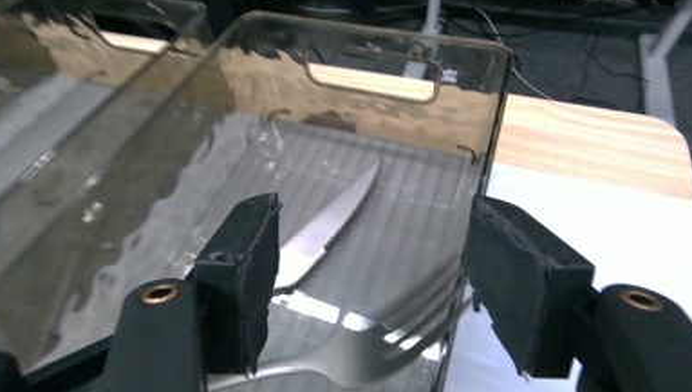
A string stretched from the spot at pixel 392,154 to the serrated knife @ 331,228 would measure 7.3 cm.
The range from the camera to the spot at pixel 282,125 is 28.4 cm.
The depth of the fork @ 376,351 is 18.5 cm.
The camera is separated from the serrated knife @ 331,228 by 22.3 cm.
The distance from the camera to the spot at pixel 252,94 is 26.4 cm.
